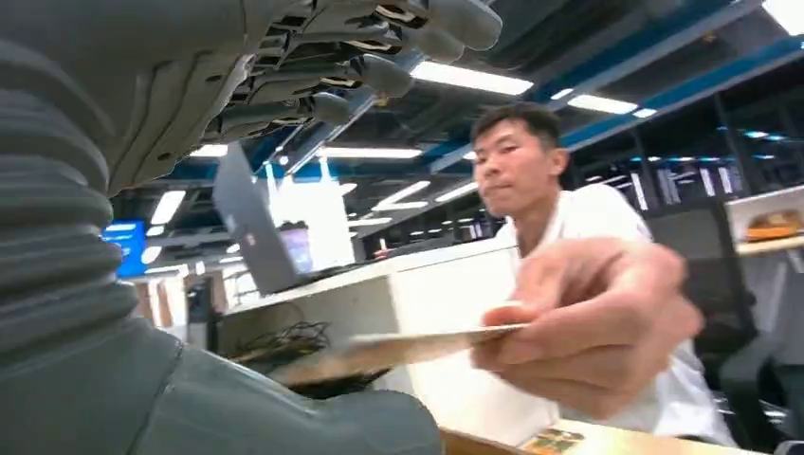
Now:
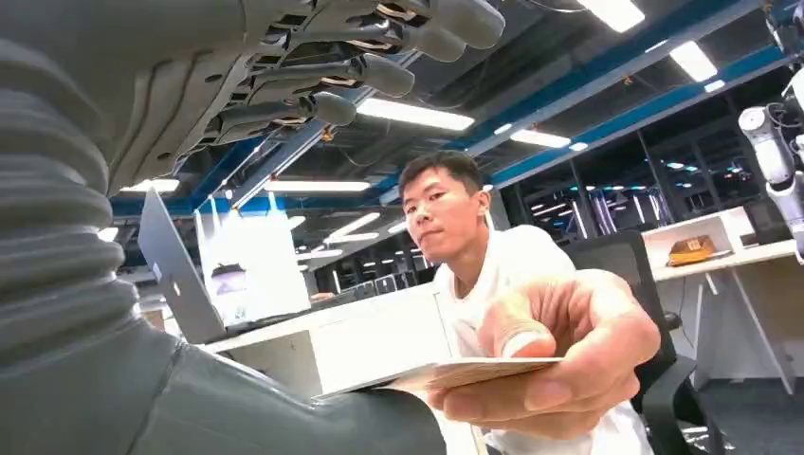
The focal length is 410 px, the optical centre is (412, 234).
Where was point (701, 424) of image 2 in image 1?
[782, 406]
